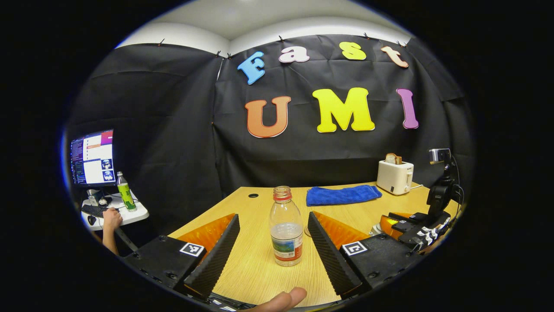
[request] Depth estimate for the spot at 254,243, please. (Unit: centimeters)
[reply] The depth is 29.5 cm.
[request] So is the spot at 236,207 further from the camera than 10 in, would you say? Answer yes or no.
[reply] yes
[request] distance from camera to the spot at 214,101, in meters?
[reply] 0.866 m or so.
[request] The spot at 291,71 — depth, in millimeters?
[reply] I'd estimate 719 mm.
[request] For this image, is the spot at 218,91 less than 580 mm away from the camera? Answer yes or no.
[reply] no
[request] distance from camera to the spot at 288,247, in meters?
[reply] The camera is 0.187 m from the spot at 288,247.
